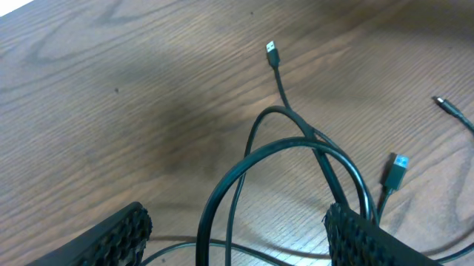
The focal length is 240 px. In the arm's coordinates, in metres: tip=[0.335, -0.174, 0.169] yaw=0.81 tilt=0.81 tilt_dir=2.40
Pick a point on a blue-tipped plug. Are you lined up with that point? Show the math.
Blue-tipped plug: pixel (397, 170)
Going straight down, the gripper lands at: (240, 219)
Offset right in the image ≈ 0.174 m
Offset up in the image ≈ 0.052 m
Image right, in the arm's axes = (cos(yaw), sin(yaw)) = (cos(0.81), sin(0.81)) = (0.689, 0.724)
Image up, in the arm's axes = (-sin(yaw), cos(yaw)) = (-0.724, 0.689)
Move = offset right * image right + offset up * image up = 0.174 * (0.689, 0.724) + 0.052 * (-0.724, 0.689) = (0.082, 0.162) m
Goal = tip + move = (0.335, -0.174) + (0.082, 0.162) = (0.417, -0.012) m
Length of the move = sqrt(0.082^2 + 0.162^2) = 0.182 m
Lined up (within 0.02 m)? 0.182 >= 0.02, so no
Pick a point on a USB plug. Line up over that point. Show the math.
USB plug: pixel (273, 51)
Going straight down, the gripper lands at: (240, 219)
Offset right in the image ≈ 0.042 m
Offset up in the image ≈ 0.207 m
Image right, in the arm's axes = (cos(yaw), sin(yaw)) = (cos(0.81), sin(0.81)) = (0.689, 0.724)
Image up, in the arm's axes = (-sin(yaw), cos(yaw)) = (-0.724, 0.689)
Move = offset right * image right + offset up * image up = 0.042 * (0.689, 0.724) + 0.207 * (-0.724, 0.689) = (-0.121, 0.173) m
Goal = tip + move = (0.335, -0.174) + (-0.121, 0.173) = (0.214, -0.001) m
Length of the move = sqrt((-0.121)^2 + 0.173^2) = 0.211 m
Lined up before the move (within 0.02 m)? 0.211 >= 0.02, so no
